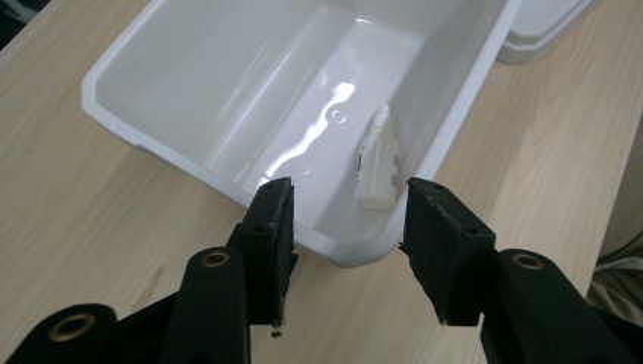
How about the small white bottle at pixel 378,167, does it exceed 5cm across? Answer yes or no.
No
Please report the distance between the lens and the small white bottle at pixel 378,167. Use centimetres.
Estimated at 25.7cm.
